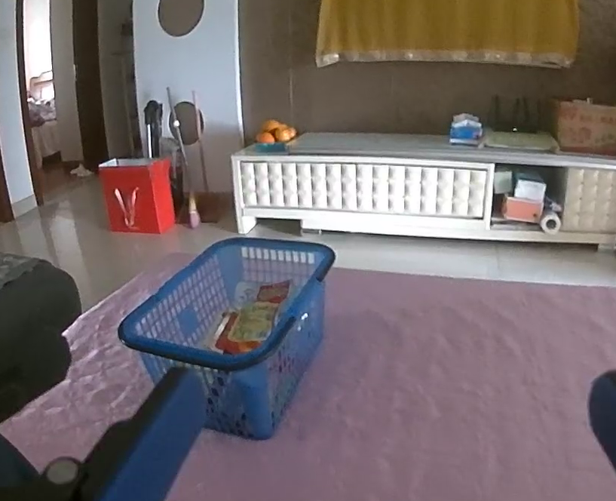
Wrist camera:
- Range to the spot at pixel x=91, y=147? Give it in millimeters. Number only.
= 3542
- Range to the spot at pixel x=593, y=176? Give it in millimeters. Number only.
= 1596
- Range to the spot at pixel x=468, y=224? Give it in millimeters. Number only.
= 1840
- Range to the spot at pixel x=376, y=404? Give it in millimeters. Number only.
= 514
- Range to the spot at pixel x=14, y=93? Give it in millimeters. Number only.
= 2546
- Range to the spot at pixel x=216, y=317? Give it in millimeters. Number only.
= 600
